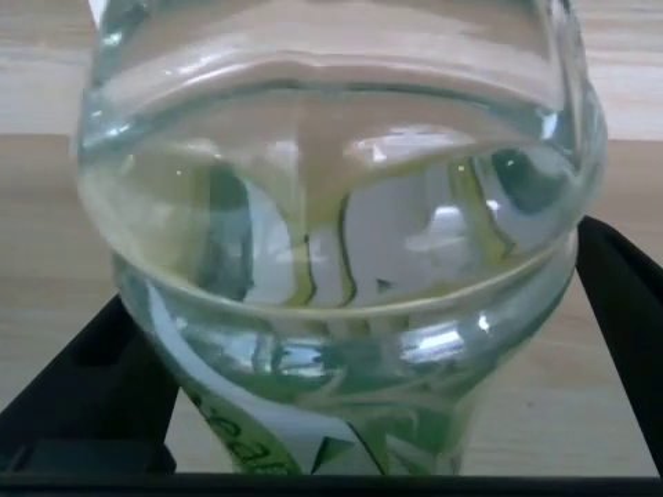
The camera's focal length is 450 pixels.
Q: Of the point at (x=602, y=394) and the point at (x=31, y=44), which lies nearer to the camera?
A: It's the point at (x=602, y=394).
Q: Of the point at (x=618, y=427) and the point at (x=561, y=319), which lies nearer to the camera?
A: It's the point at (x=618, y=427).
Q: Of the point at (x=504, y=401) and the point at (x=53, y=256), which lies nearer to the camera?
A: It's the point at (x=504, y=401).
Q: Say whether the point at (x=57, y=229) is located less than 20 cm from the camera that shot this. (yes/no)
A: No.
